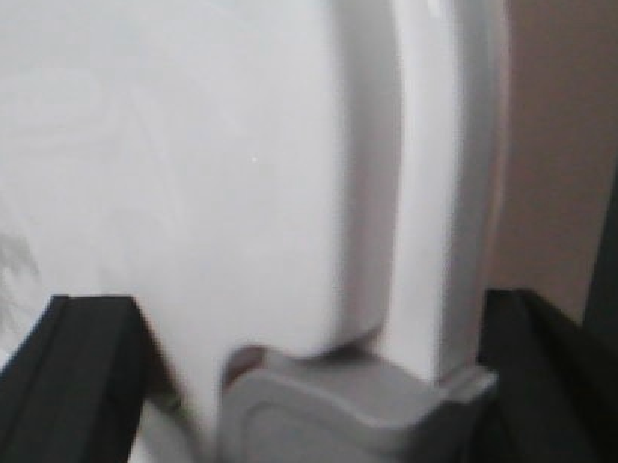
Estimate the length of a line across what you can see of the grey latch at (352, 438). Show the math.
Real size ≈ 3.3 cm
Endpoints: (220, 438), (466, 438)
Size in the image = 466 - 220 = 246 px
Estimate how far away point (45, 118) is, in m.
0.12
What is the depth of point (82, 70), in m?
0.11
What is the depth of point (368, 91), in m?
0.08
